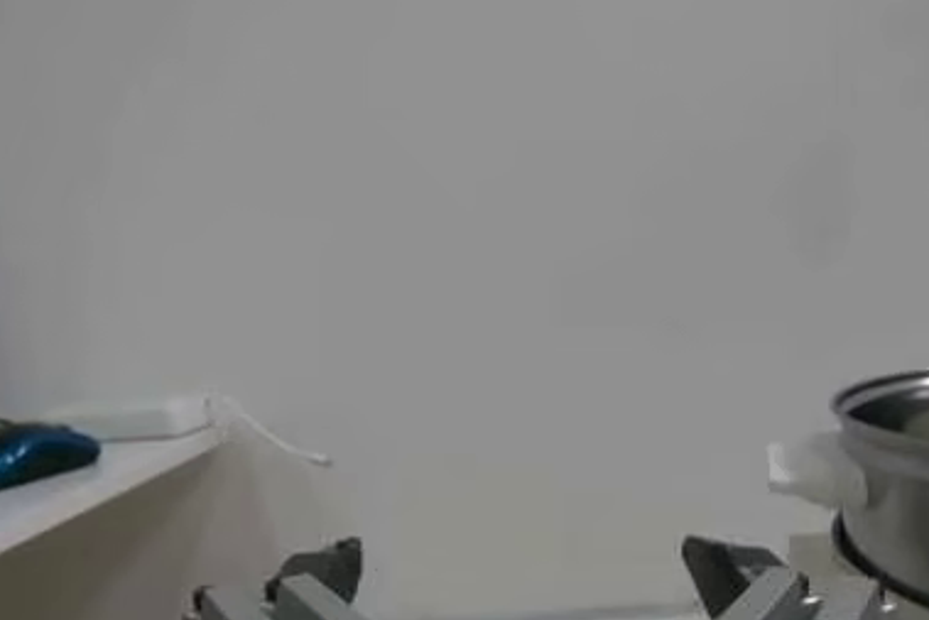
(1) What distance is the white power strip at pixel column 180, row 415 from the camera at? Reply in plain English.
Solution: In camera coordinates, the white power strip at pixel column 180, row 415 has a depth of 26.0 inches.
